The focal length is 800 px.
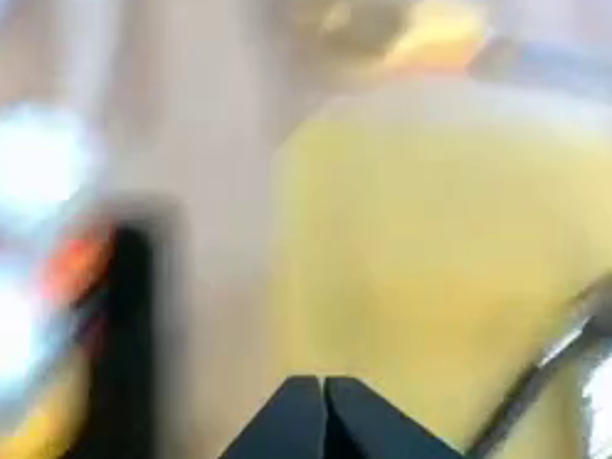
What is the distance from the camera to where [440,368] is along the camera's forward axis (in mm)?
287

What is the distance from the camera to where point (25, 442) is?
155mm

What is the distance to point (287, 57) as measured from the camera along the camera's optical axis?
389 millimetres

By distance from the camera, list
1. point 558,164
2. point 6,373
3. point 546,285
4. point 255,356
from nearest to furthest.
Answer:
point 6,373, point 255,356, point 558,164, point 546,285

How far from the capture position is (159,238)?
0.760 feet

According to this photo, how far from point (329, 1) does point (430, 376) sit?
220 millimetres

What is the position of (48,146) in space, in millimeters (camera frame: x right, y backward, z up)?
(-56, -174, 18)

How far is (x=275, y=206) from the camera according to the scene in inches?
12.69

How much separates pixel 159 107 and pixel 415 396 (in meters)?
0.162

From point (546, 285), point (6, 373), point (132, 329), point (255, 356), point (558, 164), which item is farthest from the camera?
point (546, 285)

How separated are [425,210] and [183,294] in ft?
0.309

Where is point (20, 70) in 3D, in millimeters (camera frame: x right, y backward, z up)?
(-120, -338, 67)

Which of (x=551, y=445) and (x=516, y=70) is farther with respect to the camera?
(x=516, y=70)

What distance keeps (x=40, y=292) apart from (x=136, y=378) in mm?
69

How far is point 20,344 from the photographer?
5.56 inches

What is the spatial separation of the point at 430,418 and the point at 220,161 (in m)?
0.133

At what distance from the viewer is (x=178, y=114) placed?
34.4cm

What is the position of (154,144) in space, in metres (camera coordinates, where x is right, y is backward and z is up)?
(-0.062, -0.328, 0.034)

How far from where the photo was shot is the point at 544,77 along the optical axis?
432 mm

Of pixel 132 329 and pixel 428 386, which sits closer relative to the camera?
pixel 132 329

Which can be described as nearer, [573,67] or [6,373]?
[6,373]

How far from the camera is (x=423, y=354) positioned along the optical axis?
29.0cm

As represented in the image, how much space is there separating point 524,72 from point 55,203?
1.037ft
